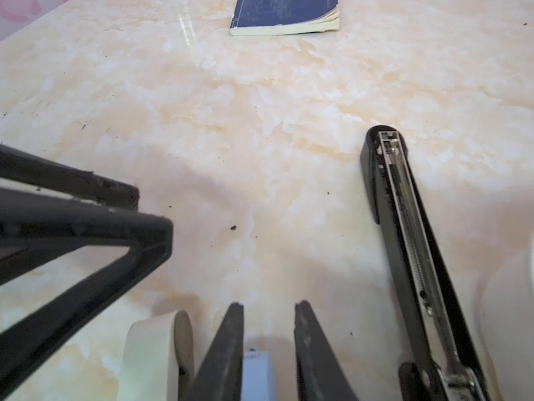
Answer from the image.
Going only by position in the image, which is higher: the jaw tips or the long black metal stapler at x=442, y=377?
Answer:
The jaw tips are higher in the image.
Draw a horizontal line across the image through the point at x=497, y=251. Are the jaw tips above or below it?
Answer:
The jaw tips appear below the point at x=497, y=251 in the image.
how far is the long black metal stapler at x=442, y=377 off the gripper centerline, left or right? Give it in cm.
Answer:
Maybe 7.8 centimetres to the right.
